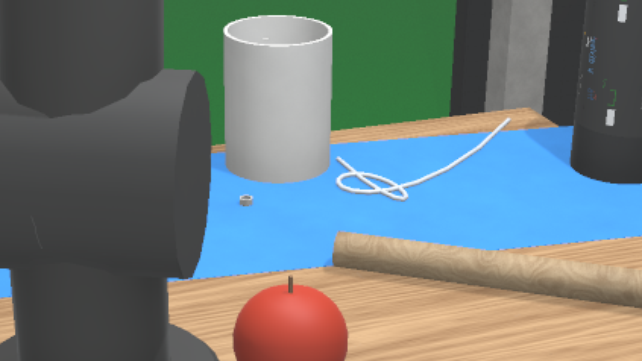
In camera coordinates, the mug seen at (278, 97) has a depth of 39in.
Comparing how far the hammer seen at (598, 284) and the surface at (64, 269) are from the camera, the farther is the hammer seen at (598, 284).
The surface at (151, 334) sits 26in from the camera.
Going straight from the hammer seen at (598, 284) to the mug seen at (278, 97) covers 12in.
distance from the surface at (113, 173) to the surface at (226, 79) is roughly 17in
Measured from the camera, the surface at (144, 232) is 23in away.
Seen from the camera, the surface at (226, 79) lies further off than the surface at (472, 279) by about 6in.
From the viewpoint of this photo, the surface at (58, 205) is 23in away.
